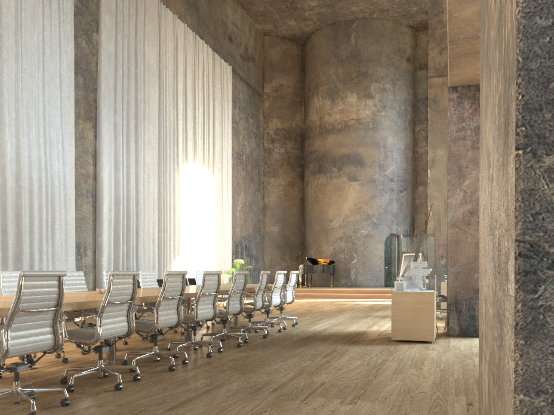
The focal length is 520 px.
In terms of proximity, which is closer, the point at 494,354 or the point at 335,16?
the point at 494,354

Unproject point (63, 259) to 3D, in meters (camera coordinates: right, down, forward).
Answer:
(-4.57, 1.12, 11.22)

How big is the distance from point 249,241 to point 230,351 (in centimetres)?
1549

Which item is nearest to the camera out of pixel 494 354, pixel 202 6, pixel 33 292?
pixel 494 354

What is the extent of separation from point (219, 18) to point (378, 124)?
758 cm

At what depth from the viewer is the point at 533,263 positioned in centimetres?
77

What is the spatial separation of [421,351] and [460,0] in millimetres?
3996

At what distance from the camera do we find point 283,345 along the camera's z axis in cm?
698

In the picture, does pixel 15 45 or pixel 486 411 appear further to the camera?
pixel 15 45

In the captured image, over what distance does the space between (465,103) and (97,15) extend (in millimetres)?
9210

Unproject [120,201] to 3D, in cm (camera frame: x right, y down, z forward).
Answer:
(-388, -13, 1317)

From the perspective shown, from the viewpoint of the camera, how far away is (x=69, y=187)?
11564mm

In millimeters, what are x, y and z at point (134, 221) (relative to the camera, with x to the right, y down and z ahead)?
(-3719, 376, 13808)

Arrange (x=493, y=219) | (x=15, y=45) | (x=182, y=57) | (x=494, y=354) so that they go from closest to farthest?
(x=494, y=354)
(x=493, y=219)
(x=15, y=45)
(x=182, y=57)

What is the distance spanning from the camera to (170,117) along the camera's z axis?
15925 mm

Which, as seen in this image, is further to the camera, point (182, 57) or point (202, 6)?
point (202, 6)

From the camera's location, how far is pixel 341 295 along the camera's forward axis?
1946 centimetres

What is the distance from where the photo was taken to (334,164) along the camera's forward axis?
22831 mm

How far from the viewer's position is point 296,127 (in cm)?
2494

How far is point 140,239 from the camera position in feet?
46.0

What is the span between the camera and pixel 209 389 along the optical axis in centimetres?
433

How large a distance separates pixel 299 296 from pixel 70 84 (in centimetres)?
1143

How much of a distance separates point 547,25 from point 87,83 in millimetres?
13072
